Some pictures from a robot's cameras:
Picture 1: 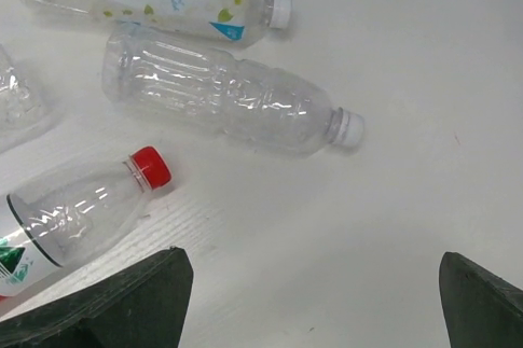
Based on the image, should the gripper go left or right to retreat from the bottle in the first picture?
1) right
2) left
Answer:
1
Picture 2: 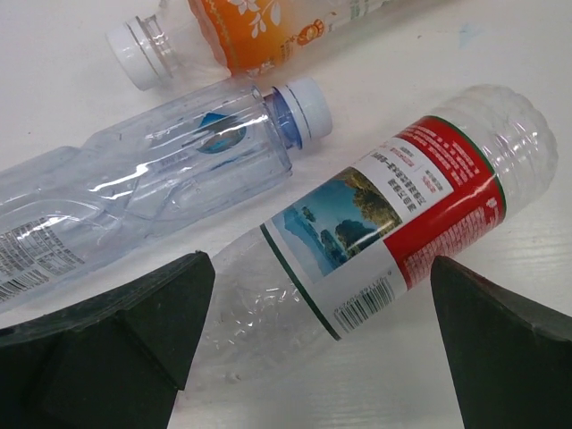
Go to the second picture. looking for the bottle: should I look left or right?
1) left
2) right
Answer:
1
